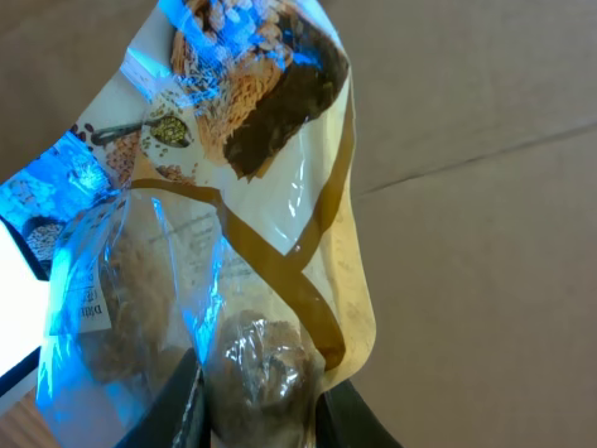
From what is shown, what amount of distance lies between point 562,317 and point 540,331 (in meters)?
0.01

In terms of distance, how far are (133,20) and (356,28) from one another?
107mm

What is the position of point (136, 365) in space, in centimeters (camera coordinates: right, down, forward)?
(-4.3, 3.7, 10.5)

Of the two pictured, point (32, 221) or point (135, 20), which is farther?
point (135, 20)

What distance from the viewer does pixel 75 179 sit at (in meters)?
0.14

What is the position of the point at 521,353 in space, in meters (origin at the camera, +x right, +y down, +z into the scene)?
(0.142, 0.083, 0.276)

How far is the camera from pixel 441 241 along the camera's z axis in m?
0.24

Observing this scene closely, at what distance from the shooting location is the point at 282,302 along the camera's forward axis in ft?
0.28

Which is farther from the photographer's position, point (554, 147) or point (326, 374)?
point (554, 147)

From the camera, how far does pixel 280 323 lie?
0.08 meters

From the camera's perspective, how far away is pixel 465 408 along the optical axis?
30.0cm

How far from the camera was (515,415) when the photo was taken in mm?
302

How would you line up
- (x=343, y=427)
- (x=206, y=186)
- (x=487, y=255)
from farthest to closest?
(x=487, y=255) → (x=206, y=186) → (x=343, y=427)

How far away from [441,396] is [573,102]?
0.663 feet

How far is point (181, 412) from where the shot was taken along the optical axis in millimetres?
64

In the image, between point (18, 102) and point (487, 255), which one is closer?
point (18, 102)

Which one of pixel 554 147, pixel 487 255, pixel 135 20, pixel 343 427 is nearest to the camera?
pixel 343 427

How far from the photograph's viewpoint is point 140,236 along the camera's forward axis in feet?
0.36

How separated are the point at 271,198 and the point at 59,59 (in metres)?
0.17

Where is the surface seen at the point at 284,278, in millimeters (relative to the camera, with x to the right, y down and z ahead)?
(-3, 12, 90)

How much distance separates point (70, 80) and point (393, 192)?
0.595ft

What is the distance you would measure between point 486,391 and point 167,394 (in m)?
0.28

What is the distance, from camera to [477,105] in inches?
8.12
